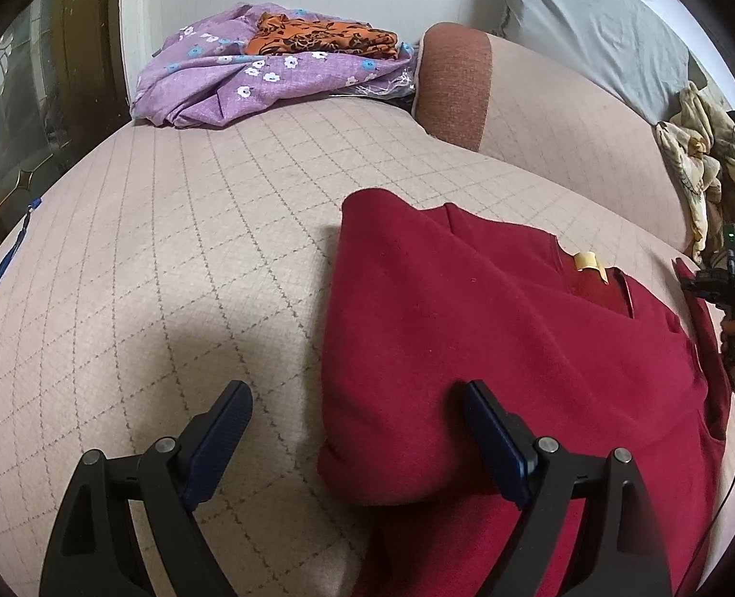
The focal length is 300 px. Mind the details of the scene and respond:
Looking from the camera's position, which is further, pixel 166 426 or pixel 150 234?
pixel 150 234

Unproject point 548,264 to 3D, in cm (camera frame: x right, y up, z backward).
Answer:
(14.0, 2.6, -19.7)

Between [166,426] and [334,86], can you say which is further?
[334,86]

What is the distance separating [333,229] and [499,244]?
11.6 centimetres

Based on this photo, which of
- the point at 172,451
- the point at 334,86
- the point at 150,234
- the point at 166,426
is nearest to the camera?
the point at 172,451

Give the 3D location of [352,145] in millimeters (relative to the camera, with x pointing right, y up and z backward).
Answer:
(-15, 164, -287)

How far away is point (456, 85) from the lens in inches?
13.43

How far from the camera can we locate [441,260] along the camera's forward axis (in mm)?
137

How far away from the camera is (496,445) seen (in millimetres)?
77

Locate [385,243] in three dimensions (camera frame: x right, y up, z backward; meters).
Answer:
(0.008, 0.025, -0.133)

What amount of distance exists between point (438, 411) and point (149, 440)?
125 millimetres

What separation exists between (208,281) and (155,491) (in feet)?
0.427

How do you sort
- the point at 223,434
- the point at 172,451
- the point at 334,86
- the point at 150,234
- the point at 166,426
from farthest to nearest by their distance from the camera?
the point at 334,86
the point at 150,234
the point at 166,426
the point at 223,434
the point at 172,451

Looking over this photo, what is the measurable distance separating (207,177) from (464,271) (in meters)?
0.232

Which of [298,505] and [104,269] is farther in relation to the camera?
[104,269]

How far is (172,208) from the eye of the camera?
0.194 meters

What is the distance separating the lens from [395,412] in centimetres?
9.7

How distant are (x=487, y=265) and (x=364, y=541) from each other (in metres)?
0.140

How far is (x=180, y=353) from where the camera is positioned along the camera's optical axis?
124 mm

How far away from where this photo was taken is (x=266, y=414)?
0.115 metres

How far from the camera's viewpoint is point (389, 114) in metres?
0.371

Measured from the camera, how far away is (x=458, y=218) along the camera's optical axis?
0.186 m

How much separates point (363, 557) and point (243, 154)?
0.325 meters
